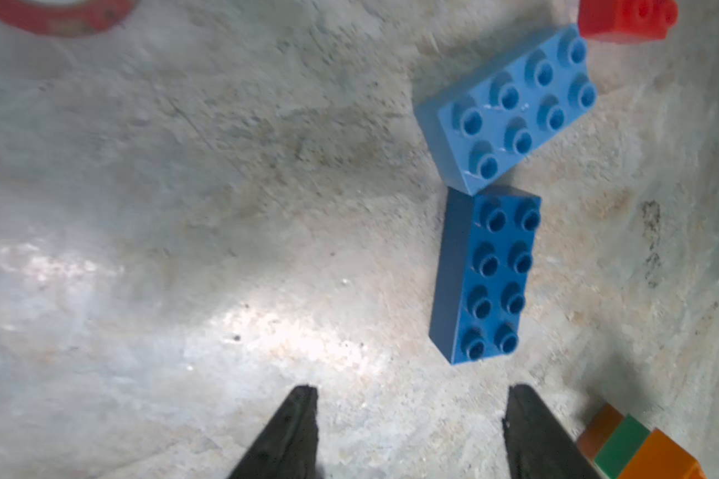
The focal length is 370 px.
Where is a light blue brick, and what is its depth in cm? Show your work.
Position in the image: (493, 117)
Opposite edges: (433, 157), (586, 65)
Apparent size = √((586 − 433)² + (157 − 65)²) = 179 px
True size ≈ 6.7 cm
Depth = focal length × true size / apparent size = 370 × 6.7 / 179 = 13.8 cm
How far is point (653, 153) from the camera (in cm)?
19.8
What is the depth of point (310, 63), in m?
0.117
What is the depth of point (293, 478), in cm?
7.5
